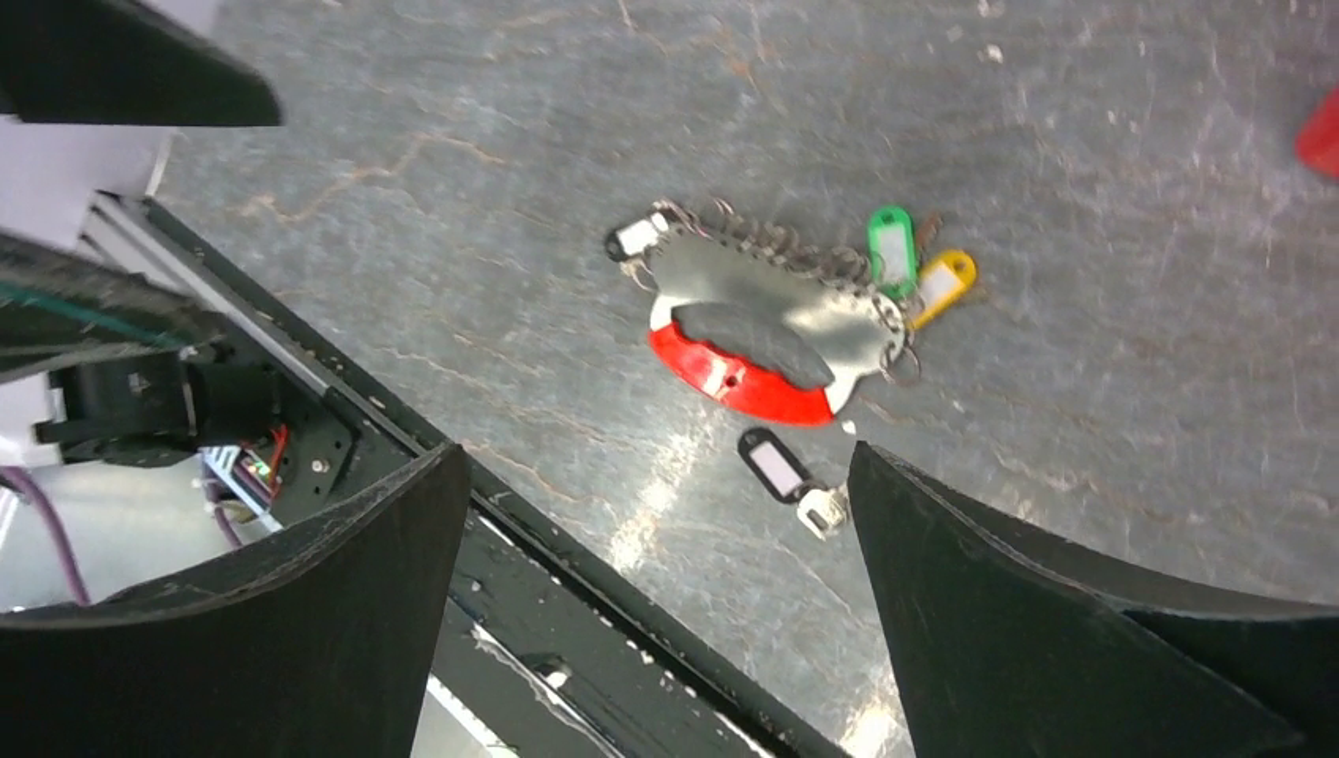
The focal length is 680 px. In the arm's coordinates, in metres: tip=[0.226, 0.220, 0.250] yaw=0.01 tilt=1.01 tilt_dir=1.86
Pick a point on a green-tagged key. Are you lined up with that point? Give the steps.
Green-tagged key: at (889, 221)
Where the gripper would land, going straight down: (837, 441)
Gap right in the image: about 0.031 m
Gap up in the image: about 0.115 m
Image right, in the arm's axes = (cos(yaw), sin(yaw)) = (cos(0.01), sin(0.01)) = (1.000, 0.010)
Image up, in the arm's axes = (-sin(yaw), cos(yaw)) = (-0.010, 1.000)
Move = gap right * image right + gap up * image up = 0.031 * (1.000, 0.010) + 0.115 * (-0.010, 1.000) = (0.030, 0.115) m
New position = tip + move = (0.226, 0.220) + (0.030, 0.115) = (0.256, 0.335) m
Length of the move = sqrt(0.030^2 + 0.115^2) = 0.119 m
Lined up (within 0.02 m)? 0.119 >= 0.02, so no
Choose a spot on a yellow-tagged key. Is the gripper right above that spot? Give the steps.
Yellow-tagged key: at (951, 272)
Where the gripper would land, going straight down: (837, 441)
Gap right in the image: about 0.060 m
Gap up in the image: about 0.085 m
Image right, in the arm's axes = (cos(yaw), sin(yaw)) = (cos(0.01), sin(0.01)) = (1.000, 0.010)
Image up, in the arm's axes = (-sin(yaw), cos(yaw)) = (-0.010, 1.000)
Move = gap right * image right + gap up * image up = 0.060 * (1.000, 0.010) + 0.085 * (-0.010, 1.000) = (0.059, 0.086) m
New position = tip + move = (0.226, 0.220) + (0.059, 0.086) = (0.285, 0.306) m
Length of the move = sqrt(0.059^2 + 0.086^2) = 0.104 m
Lined up (within 0.02 m)? 0.104 >= 0.02, so no
